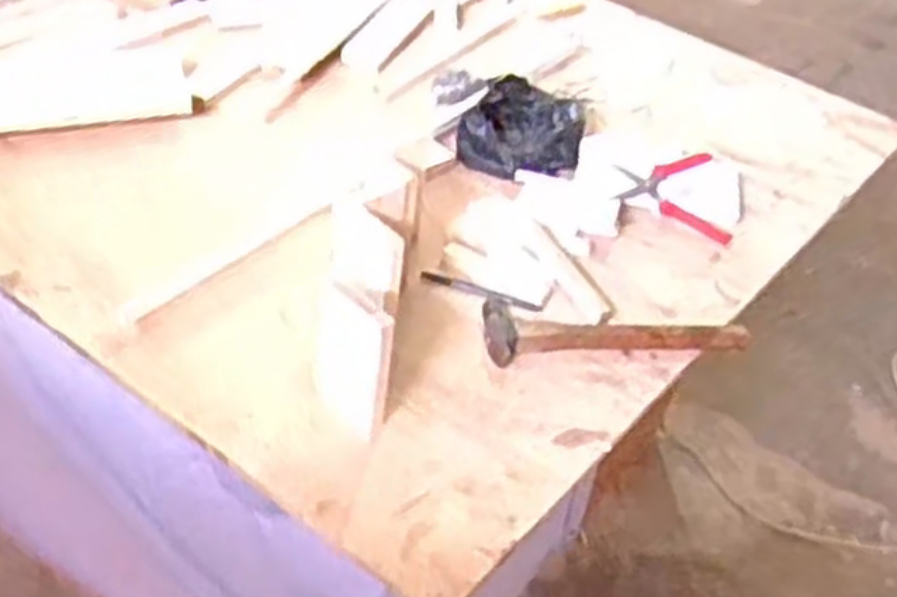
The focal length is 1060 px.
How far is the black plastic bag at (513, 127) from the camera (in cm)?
144.9
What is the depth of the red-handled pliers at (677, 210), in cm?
139.3
